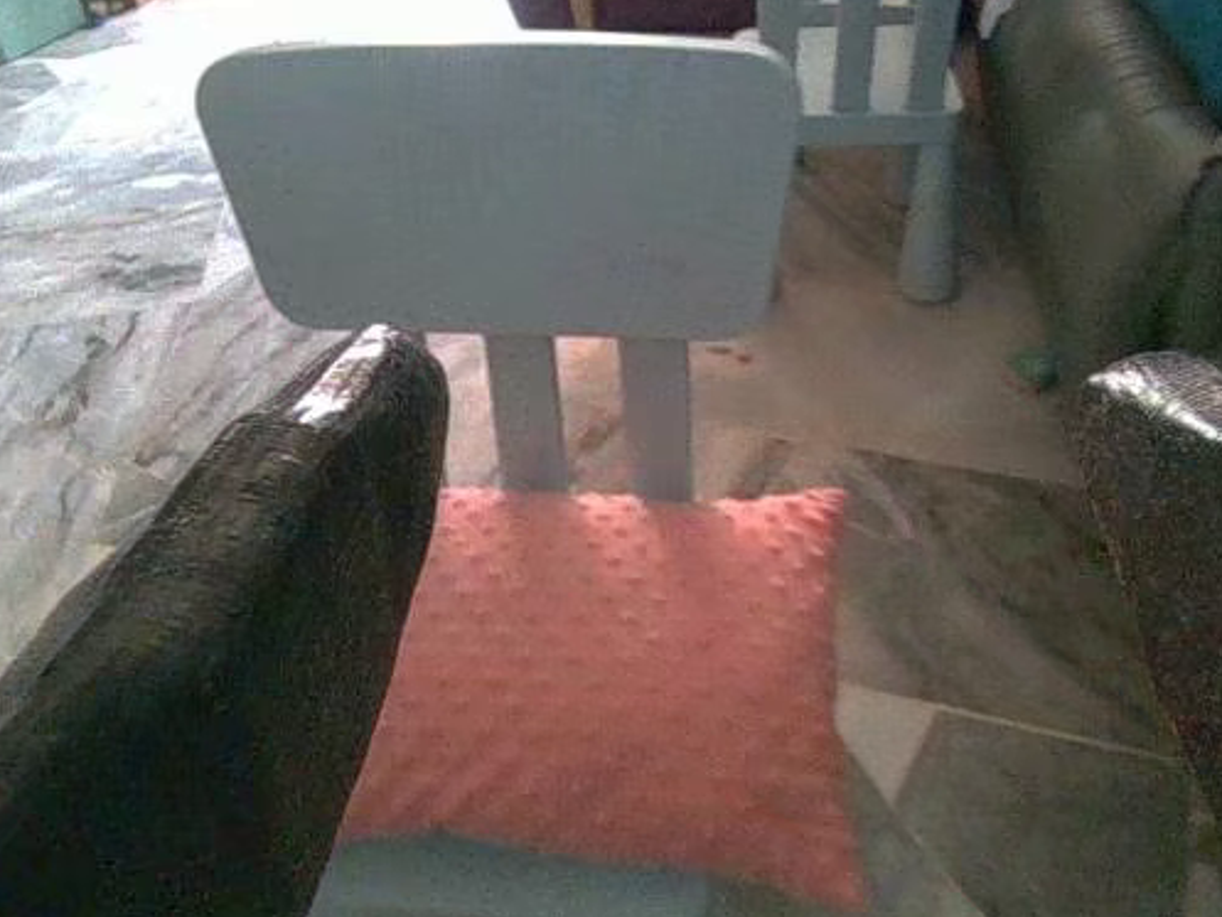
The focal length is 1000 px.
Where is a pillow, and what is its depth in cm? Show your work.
Pixel: (613, 692)
Endpoints: (602, 862), (650, 503)
Size in the image = sqrt((650 - 602)**2 + (862 - 503)**2) = 362 px
Real size ~ 20.8 cm
Distance from the camera = focal length * real size / size in the image = 1000 * 20.8 / 362 = 57.5 cm
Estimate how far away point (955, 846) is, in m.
0.84
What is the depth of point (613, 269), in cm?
62.9
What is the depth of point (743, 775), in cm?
52.8
